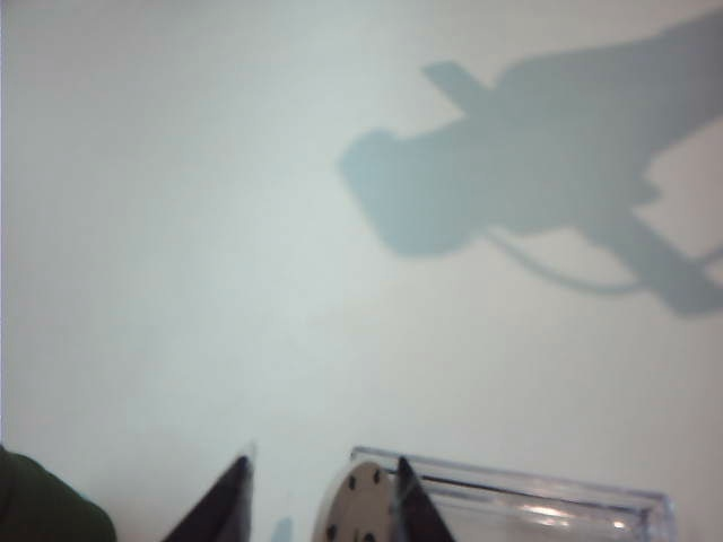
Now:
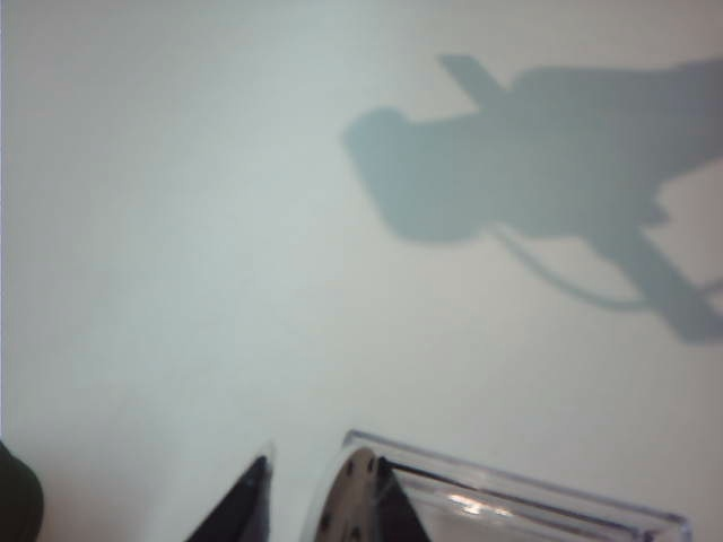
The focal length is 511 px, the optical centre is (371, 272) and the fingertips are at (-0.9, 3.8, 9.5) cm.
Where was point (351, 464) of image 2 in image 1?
[353, 478]
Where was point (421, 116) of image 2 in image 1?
[412, 131]
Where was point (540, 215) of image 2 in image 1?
[532, 211]
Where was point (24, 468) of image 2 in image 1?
[95, 507]
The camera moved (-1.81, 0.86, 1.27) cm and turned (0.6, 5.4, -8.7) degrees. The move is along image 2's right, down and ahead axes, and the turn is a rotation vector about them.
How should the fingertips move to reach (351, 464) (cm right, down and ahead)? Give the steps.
Match in image 1: (353, 478)
Lens distortion: small
Without the rotation = (353, 478) rotated by (-0.6, -5.4, 8.7) degrees = (273, 478)
Shift in x = 273 - 351 = -78 px
Pixels from centre = 273 - 371 = -98 px
Depth = (focal length * move right - pixels from centre * move ahead) / shift = (511 * (-1.81) - (-98) * 1.27) / (-78) = (-924.91 - (-124.46)) / (-78) = -800.45 / (-78) = 10.3 cm
Right of the camera = (x - centre x) * depth / focal length = (351 - 371) * 10.3 / 511 = -0.4 cm
Down from the camera = (y - centre y) * depth / focal length = (464 - 272) * 10.3 / 511 = 3.9 cm
From the fingertips = (right, down, depth) - fingertips = (-0.4, 3.9, 10.3) - (-0.9, 3.8, 9.5) = (0.5, 0.1, 0.8) cm
Would the fingertips close on that exact spot? maybe
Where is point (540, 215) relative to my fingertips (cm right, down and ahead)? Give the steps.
Match in image 1: (532, 211)
Lens distortion: small
Without the rotation = (532, 211) rotated by (-0.6, -5.4, 8.7) degrees = (487, 239)
Shift in x = 487 - 540 = -53 px
Pixels from centre = 487 - 371 = 116 px
Depth = (focal length * move right - pixels from centre * move ahead) / shift = (511 * (-1.81) - 116 * 1.27) / (-53) = (-924.91 - 147.32) / (-53) = -1072.23 / (-53) = 20.2 cm
Right of the camera = (x - centre x) * depth / focal length = (540 - 371) * 20.2 / 511 = 6.7 cm
Down from the camera = (y - centre y) * depth / focal length = (215 - 272) * 20.2 / 511 = -2.3 cm
From the fingertips = (right, down, depth) - fingertips = (6.7, -2.3, 20.2) - (-0.9, 3.8, 9.5) = (7.6, -6.1, 10.7) cm
Would the fingertips close on that exact spot? no
